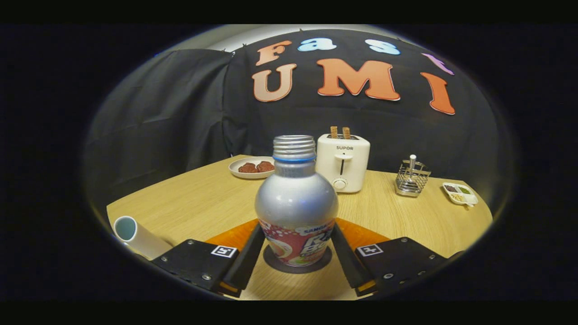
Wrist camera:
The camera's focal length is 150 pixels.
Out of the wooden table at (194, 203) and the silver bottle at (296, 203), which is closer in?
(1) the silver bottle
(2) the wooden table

1

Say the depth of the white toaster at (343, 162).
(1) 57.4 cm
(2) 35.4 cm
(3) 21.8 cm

2

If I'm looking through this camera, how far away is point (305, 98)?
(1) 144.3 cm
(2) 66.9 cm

2

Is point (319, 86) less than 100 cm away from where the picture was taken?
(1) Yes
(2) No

1

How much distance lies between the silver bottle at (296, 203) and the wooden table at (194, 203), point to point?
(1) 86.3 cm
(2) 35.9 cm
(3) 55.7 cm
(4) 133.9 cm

2

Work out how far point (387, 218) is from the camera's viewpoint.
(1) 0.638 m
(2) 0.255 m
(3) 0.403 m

2

